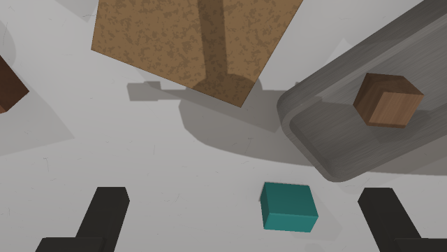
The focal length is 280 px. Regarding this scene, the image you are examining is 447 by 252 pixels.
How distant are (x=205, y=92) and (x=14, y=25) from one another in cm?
15.0

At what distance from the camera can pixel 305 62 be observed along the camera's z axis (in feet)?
0.73

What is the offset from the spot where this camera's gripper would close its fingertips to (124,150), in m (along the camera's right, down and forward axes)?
(-0.111, -0.006, 0.153)

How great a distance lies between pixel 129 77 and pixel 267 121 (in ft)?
0.42

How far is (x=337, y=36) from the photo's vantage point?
0.21m

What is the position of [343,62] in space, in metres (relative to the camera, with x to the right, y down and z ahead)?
(0.091, -0.049, 0.211)

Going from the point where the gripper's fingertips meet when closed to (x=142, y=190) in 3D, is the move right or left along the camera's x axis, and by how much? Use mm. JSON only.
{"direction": "left", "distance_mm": 102}

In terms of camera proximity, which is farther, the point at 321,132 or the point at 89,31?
the point at 321,132

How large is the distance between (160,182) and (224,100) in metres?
0.15

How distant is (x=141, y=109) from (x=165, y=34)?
9.3cm

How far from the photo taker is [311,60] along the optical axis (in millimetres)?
221

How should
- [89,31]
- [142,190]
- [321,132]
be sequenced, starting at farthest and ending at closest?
[142,190] → [321,132] → [89,31]

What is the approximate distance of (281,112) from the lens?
8.98 inches

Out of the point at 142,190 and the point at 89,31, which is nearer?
the point at 89,31

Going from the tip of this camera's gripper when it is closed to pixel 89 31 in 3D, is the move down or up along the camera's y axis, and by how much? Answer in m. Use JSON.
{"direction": "up", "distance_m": 0.102}

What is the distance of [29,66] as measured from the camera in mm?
226

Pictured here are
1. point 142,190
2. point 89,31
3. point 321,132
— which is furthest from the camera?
point 142,190

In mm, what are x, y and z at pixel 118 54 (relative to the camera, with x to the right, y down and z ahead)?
(-71, -49, 187)

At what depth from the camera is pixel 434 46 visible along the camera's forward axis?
21.1cm

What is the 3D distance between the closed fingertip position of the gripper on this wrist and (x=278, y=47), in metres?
0.13

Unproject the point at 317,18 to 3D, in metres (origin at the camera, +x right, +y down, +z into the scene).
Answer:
(0.069, -0.078, 0.202)

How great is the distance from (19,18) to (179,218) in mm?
262

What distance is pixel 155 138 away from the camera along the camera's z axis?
0.891ft

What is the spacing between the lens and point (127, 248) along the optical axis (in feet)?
1.29

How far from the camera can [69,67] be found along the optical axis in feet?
0.74

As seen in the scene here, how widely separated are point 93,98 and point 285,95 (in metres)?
0.17
